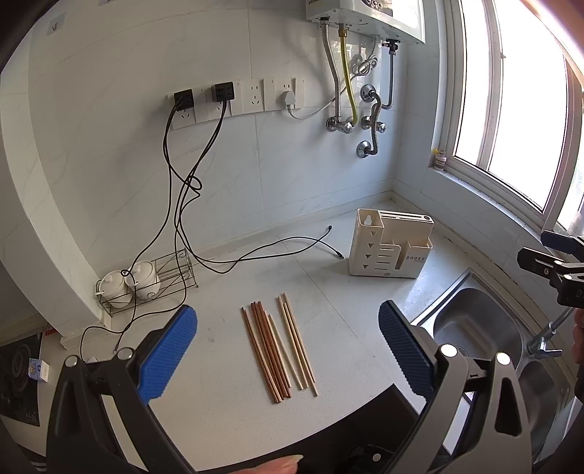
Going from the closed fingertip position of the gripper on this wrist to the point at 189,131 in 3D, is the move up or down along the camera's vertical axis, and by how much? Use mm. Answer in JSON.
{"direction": "up", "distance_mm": 298}

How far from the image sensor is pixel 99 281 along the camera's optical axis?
1.603 ft

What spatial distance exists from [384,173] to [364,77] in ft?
1.324

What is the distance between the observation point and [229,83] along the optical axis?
0.356 metres

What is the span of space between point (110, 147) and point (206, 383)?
22.16 inches

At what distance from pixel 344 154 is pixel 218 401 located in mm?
763

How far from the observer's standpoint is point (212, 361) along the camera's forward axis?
16.42 inches

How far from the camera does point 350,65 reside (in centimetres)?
48.3

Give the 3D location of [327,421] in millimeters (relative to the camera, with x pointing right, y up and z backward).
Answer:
(72, -326, -314)

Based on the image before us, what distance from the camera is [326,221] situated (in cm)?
78.9

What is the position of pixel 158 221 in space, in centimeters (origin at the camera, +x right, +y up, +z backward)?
(-35.1, 6.2, -52.7)

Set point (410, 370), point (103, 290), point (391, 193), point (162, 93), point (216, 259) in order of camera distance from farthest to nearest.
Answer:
point (391, 193) → point (216, 259) → point (103, 290) → point (162, 93) → point (410, 370)

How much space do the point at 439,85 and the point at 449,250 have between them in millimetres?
591

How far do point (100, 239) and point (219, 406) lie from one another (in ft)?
1.706

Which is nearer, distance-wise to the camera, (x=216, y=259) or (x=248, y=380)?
(x=248, y=380)

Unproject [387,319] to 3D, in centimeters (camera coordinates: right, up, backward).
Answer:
(4.8, -3.6, -9.6)

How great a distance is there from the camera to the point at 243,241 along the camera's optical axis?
695mm

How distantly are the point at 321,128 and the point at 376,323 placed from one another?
54.9 centimetres

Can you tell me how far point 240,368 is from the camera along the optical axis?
1.329ft

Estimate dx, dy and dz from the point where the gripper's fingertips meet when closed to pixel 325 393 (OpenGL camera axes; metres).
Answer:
(0.070, -0.252, -0.229)

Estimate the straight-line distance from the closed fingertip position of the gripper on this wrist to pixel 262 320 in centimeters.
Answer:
39.6

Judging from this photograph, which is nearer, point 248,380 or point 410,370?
point 410,370

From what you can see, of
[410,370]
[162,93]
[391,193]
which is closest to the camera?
[410,370]

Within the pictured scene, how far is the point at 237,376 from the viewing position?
392 mm

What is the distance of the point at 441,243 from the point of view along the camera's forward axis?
677 mm

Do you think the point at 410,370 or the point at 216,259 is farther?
the point at 216,259

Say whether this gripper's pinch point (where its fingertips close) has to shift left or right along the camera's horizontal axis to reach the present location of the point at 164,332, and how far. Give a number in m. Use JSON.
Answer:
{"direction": "left", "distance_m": 0.052}
